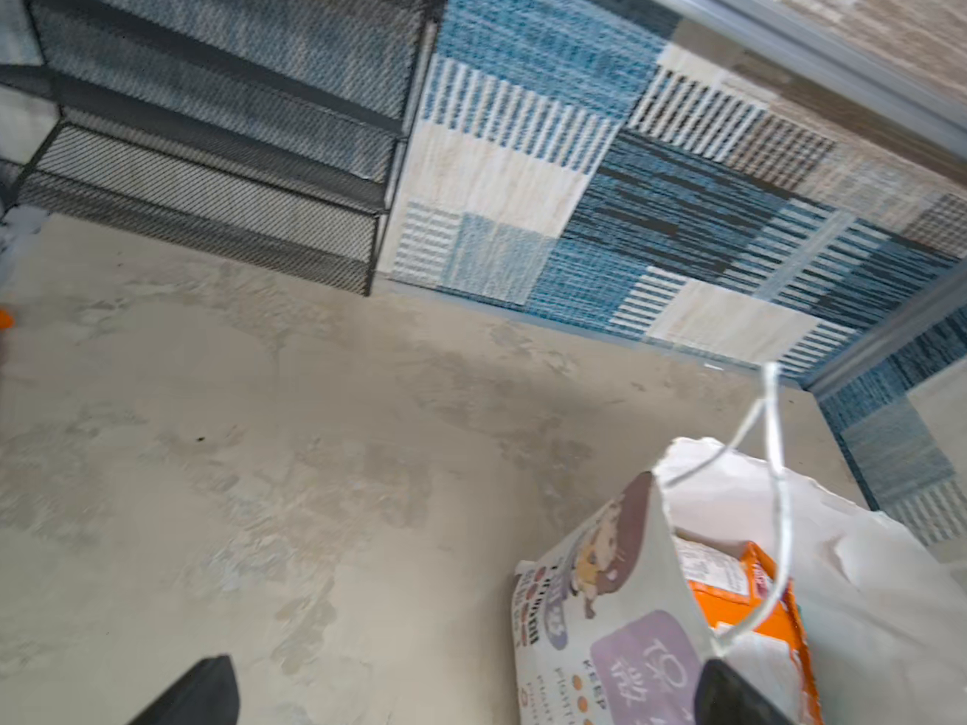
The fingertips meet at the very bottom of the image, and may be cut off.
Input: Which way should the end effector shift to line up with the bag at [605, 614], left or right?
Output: Right
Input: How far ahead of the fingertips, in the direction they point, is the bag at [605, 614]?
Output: Around 13.9 cm
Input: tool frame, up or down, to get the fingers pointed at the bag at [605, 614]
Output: Down
